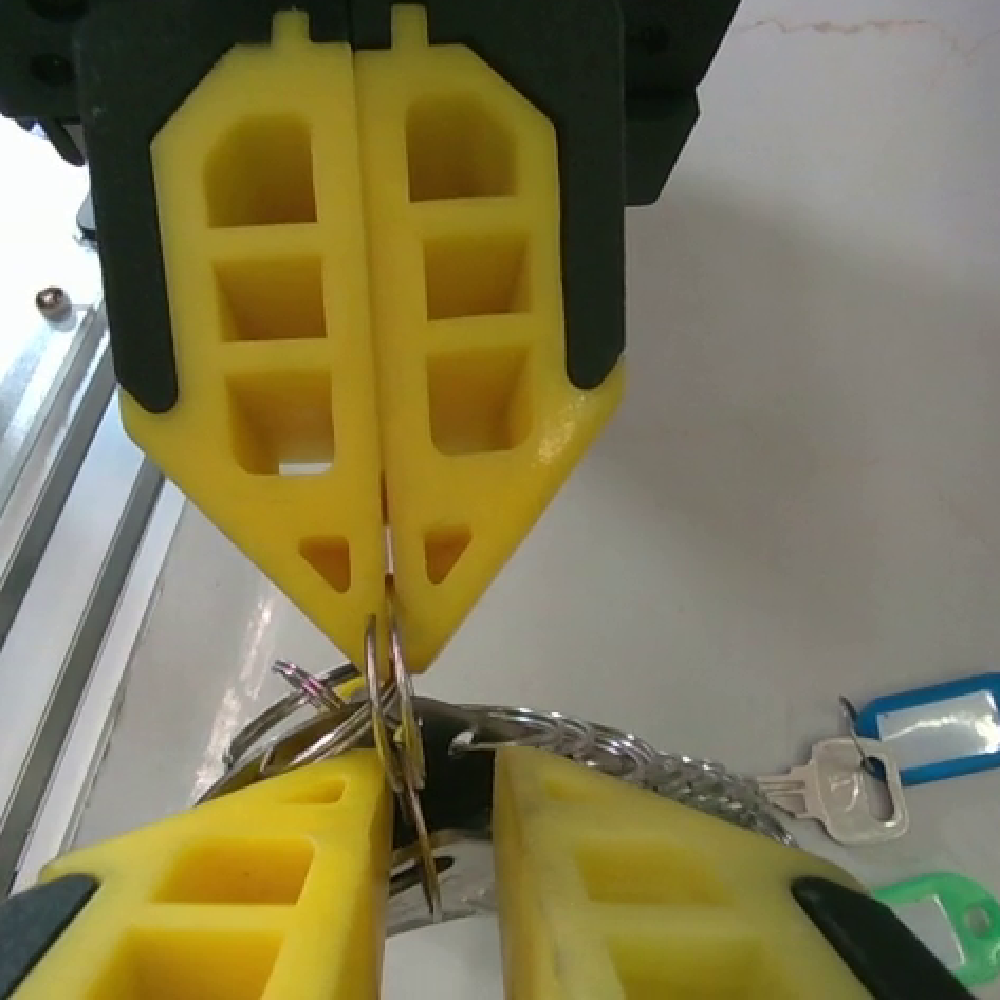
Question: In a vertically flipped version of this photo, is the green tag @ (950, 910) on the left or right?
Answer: right

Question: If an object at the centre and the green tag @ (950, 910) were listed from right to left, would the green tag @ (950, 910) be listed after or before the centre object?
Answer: before

